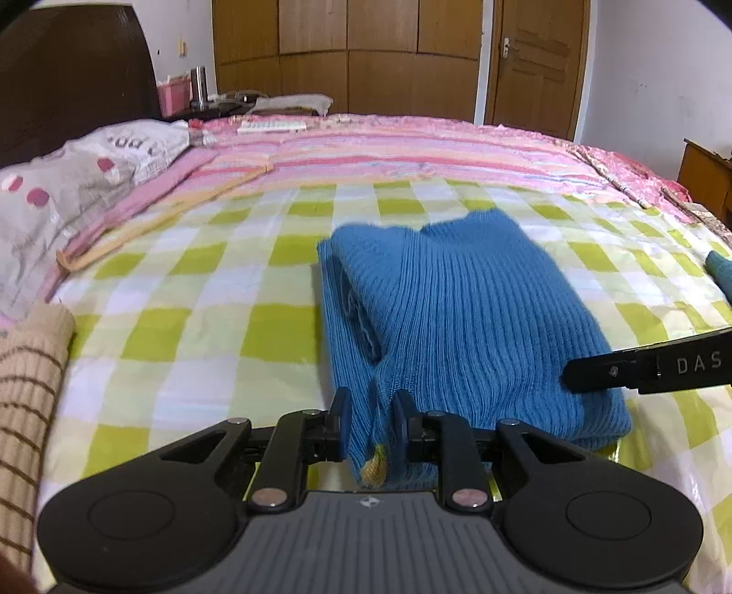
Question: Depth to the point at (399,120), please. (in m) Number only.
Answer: 0.97

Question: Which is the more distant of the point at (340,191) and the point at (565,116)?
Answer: point at (565,116)

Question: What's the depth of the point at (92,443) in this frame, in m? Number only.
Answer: 0.17

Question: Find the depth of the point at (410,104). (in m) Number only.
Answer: 1.87

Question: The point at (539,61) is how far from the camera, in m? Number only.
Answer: 1.97

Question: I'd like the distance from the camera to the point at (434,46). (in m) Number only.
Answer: 1.60

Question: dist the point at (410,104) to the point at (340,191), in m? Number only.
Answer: 1.85

